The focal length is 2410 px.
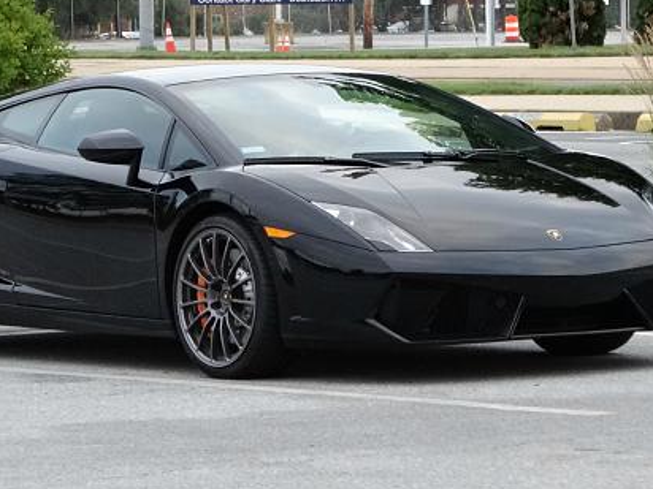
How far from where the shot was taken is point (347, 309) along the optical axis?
30.5 feet

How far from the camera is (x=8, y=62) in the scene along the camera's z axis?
857 inches

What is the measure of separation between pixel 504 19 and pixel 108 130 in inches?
2635

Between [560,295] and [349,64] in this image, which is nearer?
[560,295]

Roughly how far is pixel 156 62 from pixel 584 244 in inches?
1423

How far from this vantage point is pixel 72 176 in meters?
10.4

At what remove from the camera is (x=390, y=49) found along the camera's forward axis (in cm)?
5557

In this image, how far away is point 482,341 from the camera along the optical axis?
30.6 ft

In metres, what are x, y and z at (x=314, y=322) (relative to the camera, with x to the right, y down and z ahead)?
(-0.05, 0.30, 9.35)

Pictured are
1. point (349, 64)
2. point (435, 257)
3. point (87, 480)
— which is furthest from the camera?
point (349, 64)

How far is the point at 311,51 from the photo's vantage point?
54552mm

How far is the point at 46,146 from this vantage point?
35.1 ft

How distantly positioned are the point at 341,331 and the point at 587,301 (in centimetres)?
97

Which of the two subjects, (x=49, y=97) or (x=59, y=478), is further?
(x=49, y=97)

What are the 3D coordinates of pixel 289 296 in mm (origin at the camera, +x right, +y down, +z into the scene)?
(-145, 203, 9366)

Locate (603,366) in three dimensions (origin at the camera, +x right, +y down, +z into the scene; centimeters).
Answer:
(113, 50, 995)

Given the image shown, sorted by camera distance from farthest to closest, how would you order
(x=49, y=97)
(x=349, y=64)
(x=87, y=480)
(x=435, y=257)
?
(x=349, y=64) > (x=49, y=97) > (x=435, y=257) > (x=87, y=480)

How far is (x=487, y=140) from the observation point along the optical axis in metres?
10.5

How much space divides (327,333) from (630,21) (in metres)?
68.8

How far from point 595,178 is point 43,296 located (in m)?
2.44

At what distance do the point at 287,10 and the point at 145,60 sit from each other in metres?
28.9

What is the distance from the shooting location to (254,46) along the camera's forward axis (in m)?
64.9
